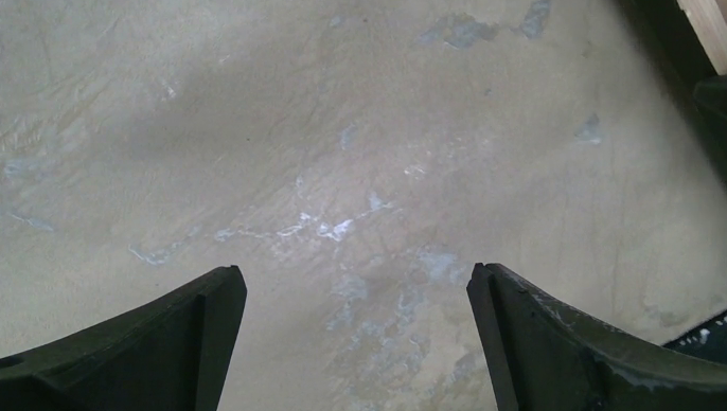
Out of pixel (x=507, y=142) and pixel (x=64, y=162), which is closer in? Tell me briefly.

Pixel (x=64, y=162), it seems.

From the camera, how far is pixel (x=468, y=242)? Tell me briefly.

Maybe 9.8 inches.

Estimate how far pixel (x=621, y=58) lies from pixel (x=507, y=142) in the physical scene. Answer in a sentence.

I'd say 2.9 inches.

What is the distance between pixel (x=517, y=302) and pixel (x=264, y=228), measured point to point? Tell me briefly.

Looks like 5.6 inches.

